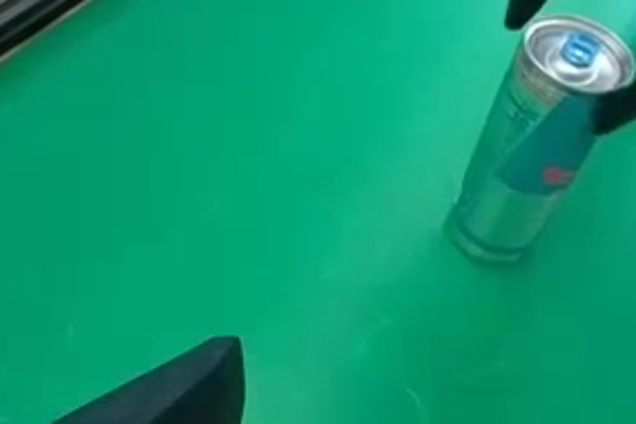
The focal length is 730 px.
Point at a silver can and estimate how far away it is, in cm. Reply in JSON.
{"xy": [574, 65], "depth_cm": 31.4}
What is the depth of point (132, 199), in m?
0.395
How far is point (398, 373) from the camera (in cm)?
36.9
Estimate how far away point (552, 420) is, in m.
0.372
